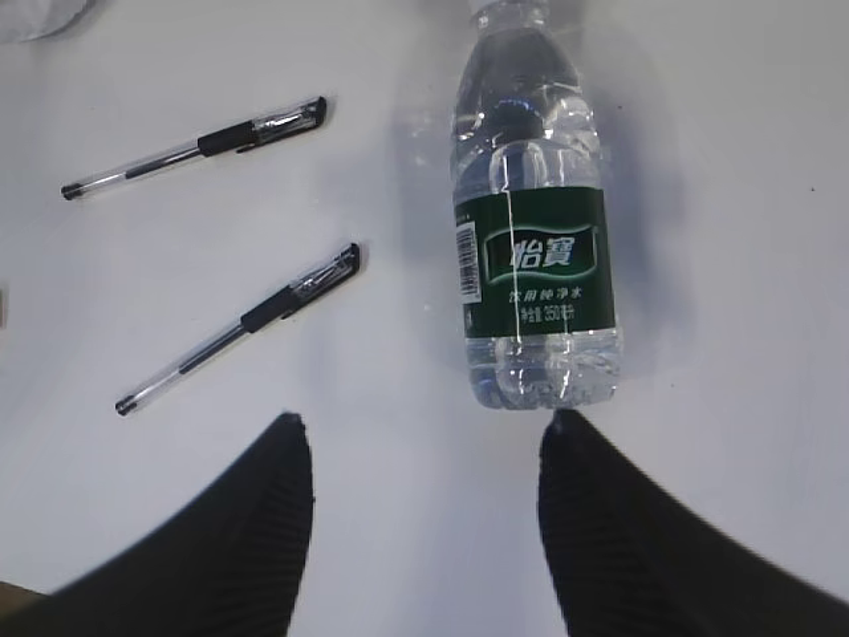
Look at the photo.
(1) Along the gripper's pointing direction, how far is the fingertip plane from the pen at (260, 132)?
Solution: 22.4 centimetres.
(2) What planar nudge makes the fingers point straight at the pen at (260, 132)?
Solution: Left: 7.4 centimetres and up: 1.3 centimetres.
